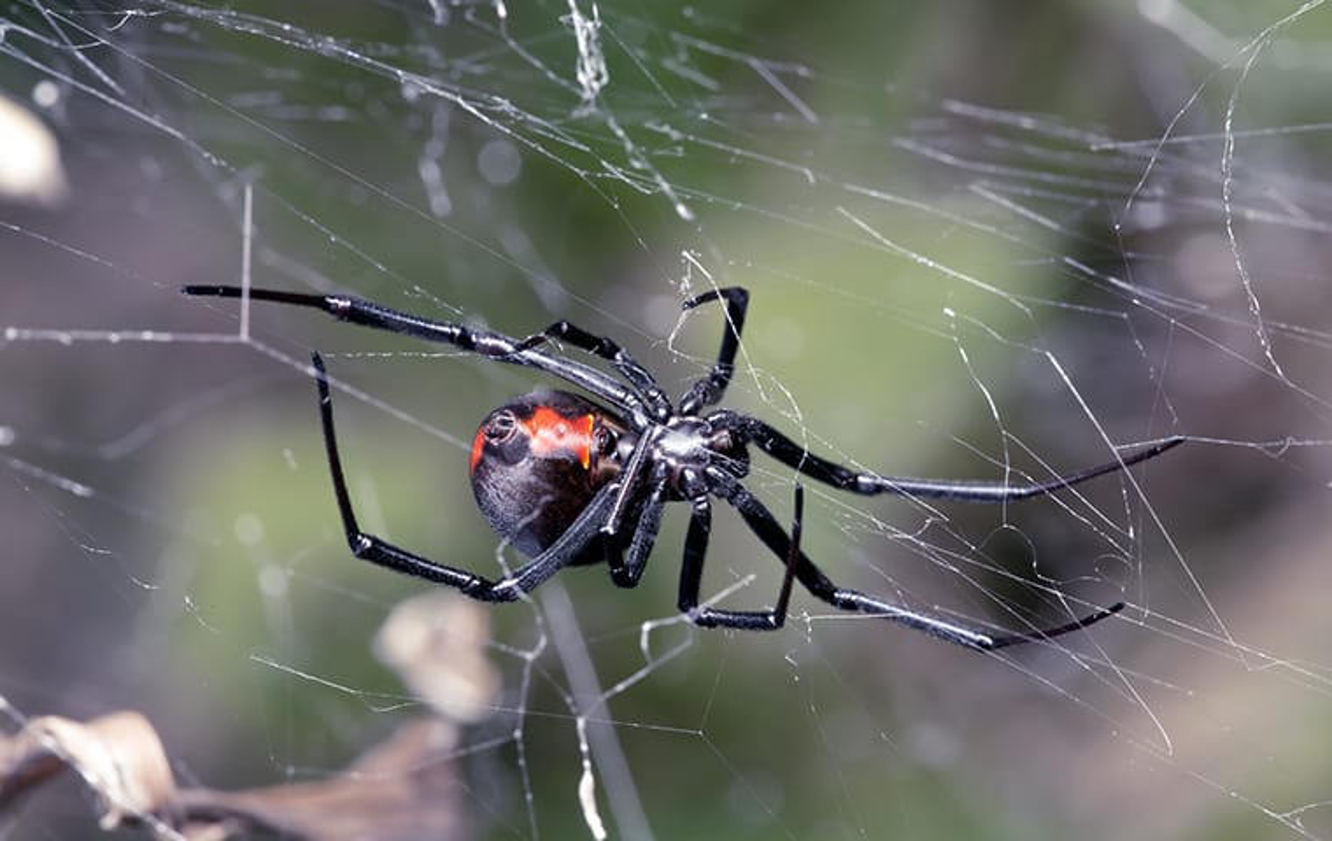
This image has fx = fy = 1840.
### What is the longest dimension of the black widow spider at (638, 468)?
3.9 centimetres

